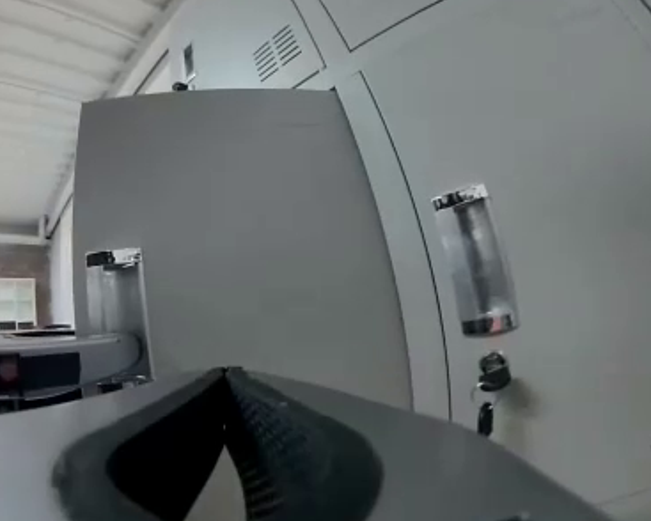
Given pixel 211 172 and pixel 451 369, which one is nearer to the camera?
pixel 211 172

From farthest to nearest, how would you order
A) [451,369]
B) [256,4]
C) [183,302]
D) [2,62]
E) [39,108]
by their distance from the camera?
[39,108]
[2,62]
[256,4]
[451,369]
[183,302]

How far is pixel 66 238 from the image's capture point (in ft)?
7.222

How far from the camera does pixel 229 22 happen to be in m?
0.325

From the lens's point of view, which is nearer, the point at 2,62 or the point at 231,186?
the point at 231,186

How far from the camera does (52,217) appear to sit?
2.257 m

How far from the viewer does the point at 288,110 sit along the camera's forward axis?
0.228 metres

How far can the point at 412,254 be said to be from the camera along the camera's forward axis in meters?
0.231

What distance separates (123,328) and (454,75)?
1.072 ft

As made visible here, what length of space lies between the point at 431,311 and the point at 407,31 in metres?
0.255

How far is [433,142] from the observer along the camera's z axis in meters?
0.219

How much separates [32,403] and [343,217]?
0.260 meters

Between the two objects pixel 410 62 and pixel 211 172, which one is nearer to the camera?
pixel 211 172

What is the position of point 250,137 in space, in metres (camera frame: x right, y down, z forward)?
(-0.058, -0.105, 0.207)

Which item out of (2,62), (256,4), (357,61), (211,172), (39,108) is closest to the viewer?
(211,172)

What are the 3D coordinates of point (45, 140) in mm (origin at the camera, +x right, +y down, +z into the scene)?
(-2328, -1039, 1323)

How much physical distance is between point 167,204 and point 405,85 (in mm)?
232

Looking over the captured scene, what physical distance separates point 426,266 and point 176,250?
0.193 meters

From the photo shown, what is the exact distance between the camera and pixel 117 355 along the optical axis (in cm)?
12.1

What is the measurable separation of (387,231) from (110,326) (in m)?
0.229

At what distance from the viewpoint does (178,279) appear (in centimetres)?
16.3

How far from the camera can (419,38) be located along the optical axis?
0.215 m

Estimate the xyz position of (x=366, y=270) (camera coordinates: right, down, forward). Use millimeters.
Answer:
(34, 8, 233)
